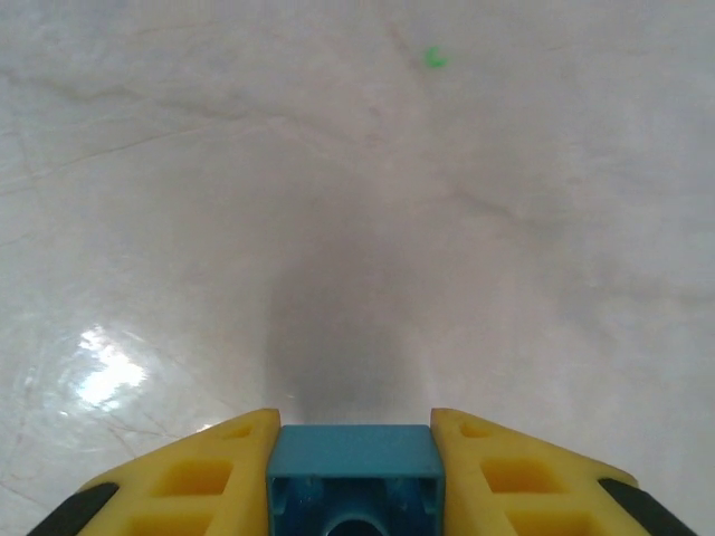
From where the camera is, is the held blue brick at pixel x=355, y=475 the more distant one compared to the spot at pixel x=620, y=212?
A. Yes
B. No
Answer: B. No
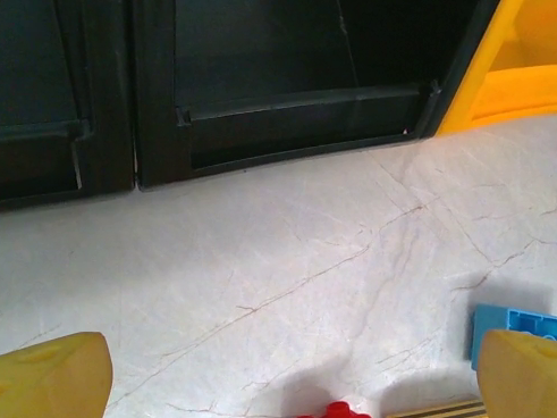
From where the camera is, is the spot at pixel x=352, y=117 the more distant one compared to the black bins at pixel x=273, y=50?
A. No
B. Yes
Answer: A. No
